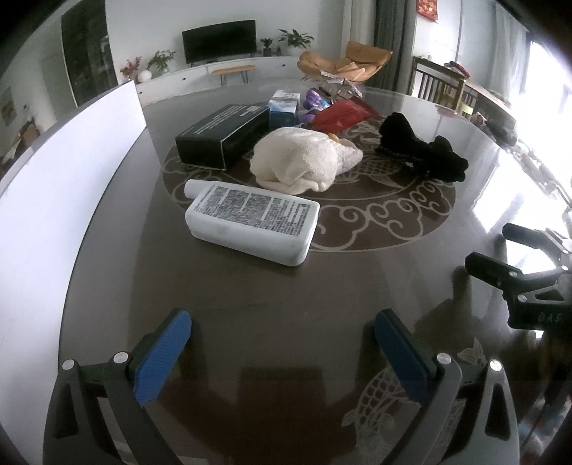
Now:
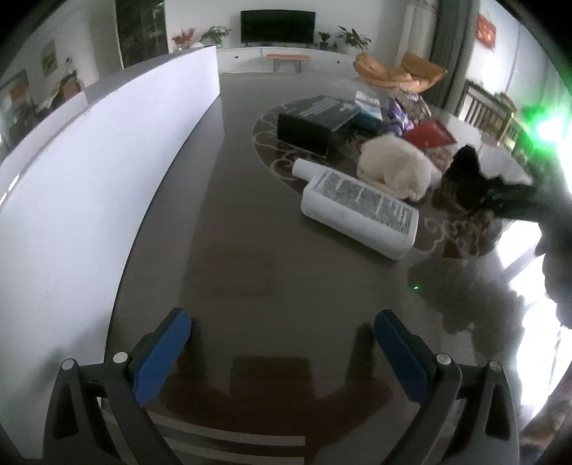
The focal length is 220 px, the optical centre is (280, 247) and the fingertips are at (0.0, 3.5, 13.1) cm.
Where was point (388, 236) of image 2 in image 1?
[273, 242]
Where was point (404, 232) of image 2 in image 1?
[294, 233]
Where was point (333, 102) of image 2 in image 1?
[237, 109]
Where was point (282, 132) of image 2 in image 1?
[182, 154]
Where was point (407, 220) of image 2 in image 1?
[301, 217]
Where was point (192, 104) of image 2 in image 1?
[113, 144]
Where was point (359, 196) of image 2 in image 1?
[245, 204]
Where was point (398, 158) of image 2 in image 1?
[284, 150]
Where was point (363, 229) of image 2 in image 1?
[246, 240]
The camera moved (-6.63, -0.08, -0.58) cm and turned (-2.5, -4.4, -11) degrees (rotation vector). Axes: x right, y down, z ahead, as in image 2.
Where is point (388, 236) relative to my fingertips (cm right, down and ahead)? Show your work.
Match in image 1: (273, 242)
Lens distortion: too large to triangulate
Depth by eye ≈ 13.9 cm
Right of the camera ≈ 7.5 cm
Down from the camera ≈ -0.8 cm
Offset = (right, down, depth) - fingertips = (7.5, -0.8, 13.9) - (0.0, 3.5, 13.1) = (7.5, -4.3, 0.8) cm
Is that point where the fingertips would close? no
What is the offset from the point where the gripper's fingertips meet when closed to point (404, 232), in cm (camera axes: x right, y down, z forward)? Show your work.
Match in image 1: (294, 233)
Lens distortion: too large to triangulate
Depth by eye ≈ 13.7 cm
Right of the camera ≈ 8.7 cm
Down from the camera ≈ -1.1 cm
Offset = (right, down, depth) - fingertips = (8.7, -1.1, 13.7) - (0.0, 3.5, 13.1) = (8.7, -4.6, 0.6) cm
Is that point where the fingertips would close? no
